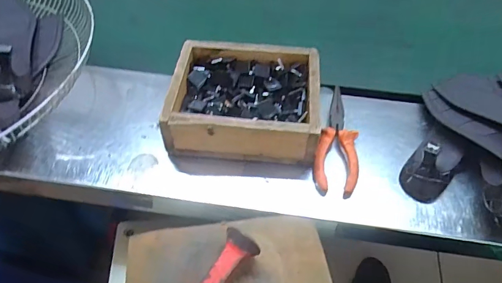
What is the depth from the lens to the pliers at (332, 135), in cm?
47.6
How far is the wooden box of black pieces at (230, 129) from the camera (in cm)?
48.7
